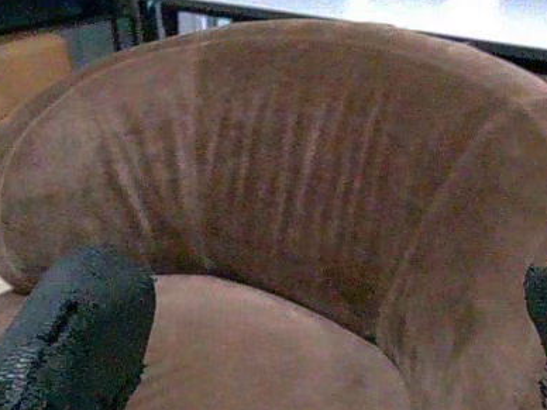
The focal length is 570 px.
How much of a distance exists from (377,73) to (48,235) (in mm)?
491

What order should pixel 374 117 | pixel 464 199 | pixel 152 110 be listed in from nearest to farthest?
pixel 464 199 < pixel 374 117 < pixel 152 110

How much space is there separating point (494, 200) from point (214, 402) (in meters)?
0.360

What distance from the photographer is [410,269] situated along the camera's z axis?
0.638m

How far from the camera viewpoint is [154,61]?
0.837 m

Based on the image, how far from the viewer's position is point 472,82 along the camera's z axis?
0.640m

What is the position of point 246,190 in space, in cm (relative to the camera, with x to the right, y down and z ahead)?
(-3.7, -1.9, 79.5)

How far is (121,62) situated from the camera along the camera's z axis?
32.96 inches

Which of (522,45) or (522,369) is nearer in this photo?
(522,369)

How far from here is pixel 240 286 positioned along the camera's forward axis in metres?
0.827

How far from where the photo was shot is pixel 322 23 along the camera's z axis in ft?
2.633

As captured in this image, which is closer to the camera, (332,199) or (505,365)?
(505,365)

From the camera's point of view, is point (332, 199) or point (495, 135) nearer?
point (495, 135)

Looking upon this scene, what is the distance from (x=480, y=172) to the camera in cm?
57.4

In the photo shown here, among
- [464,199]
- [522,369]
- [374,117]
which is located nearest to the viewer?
[522,369]

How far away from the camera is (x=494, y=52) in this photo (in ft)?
2.503

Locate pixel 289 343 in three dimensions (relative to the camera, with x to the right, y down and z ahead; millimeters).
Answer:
(21, 174, 713)

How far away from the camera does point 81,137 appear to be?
799 millimetres

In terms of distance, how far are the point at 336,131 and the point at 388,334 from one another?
260mm

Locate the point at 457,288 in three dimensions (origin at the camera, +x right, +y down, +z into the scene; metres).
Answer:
(0.175, 0.079, 0.533)

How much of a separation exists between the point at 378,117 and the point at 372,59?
0.267ft

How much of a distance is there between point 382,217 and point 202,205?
278 mm

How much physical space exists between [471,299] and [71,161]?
558 millimetres
